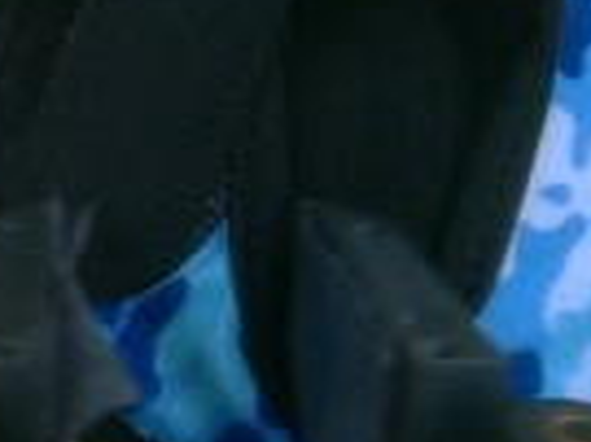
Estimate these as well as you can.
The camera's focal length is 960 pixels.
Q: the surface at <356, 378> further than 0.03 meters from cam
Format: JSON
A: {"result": true}
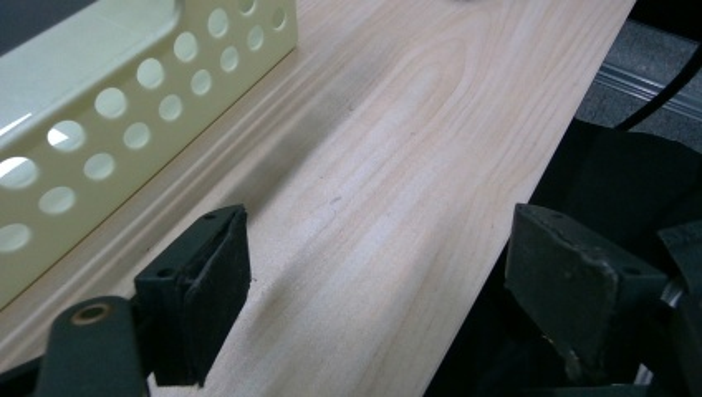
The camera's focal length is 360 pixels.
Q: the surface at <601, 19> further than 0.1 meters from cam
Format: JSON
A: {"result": true}
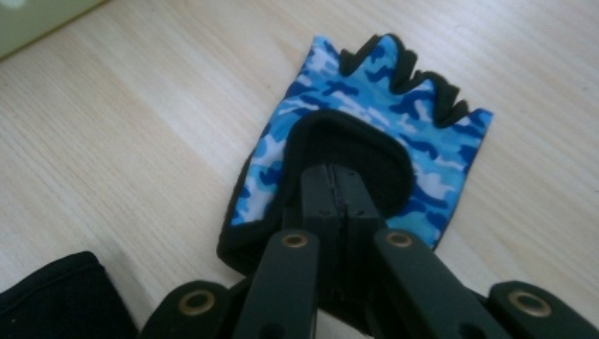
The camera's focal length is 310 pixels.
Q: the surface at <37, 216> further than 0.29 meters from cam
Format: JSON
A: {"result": false}
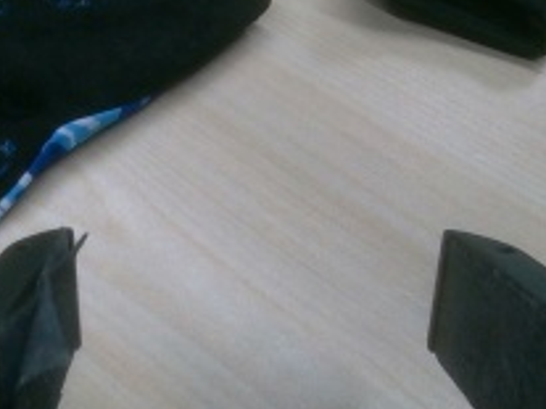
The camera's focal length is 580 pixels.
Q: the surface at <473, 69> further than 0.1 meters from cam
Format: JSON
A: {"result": true}
